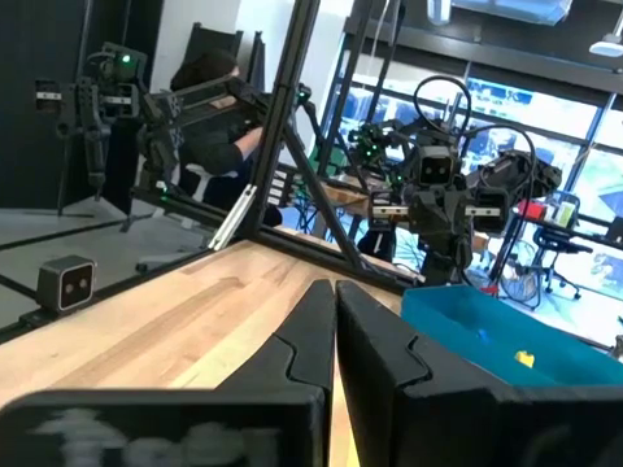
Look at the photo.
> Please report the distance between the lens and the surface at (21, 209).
That's 290 cm.
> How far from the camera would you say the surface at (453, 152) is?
59 cm or so.
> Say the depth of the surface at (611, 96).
Approximately 380 cm.
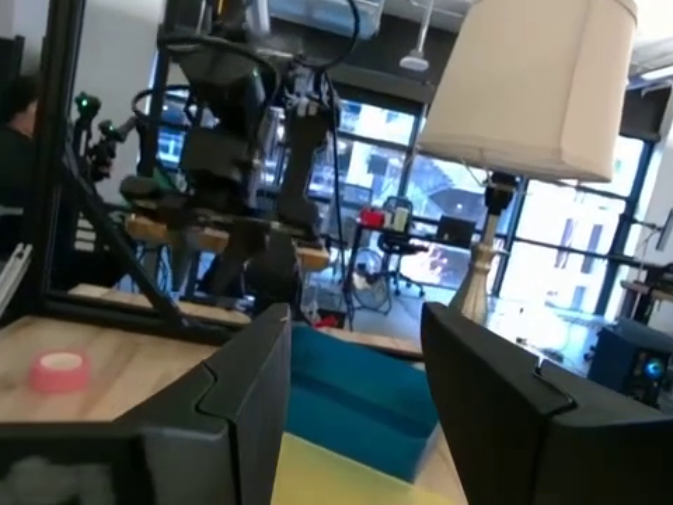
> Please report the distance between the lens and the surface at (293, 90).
That's 47 cm.
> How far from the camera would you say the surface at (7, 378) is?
50 cm or so.
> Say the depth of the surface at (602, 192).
Approximately 439 cm.
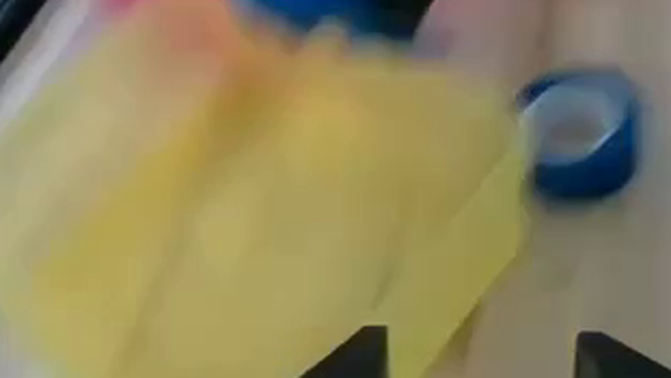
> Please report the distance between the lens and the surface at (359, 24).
That's 12 cm.
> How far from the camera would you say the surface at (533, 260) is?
30 cm or so.
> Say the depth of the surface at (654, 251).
Approximately 28 cm.
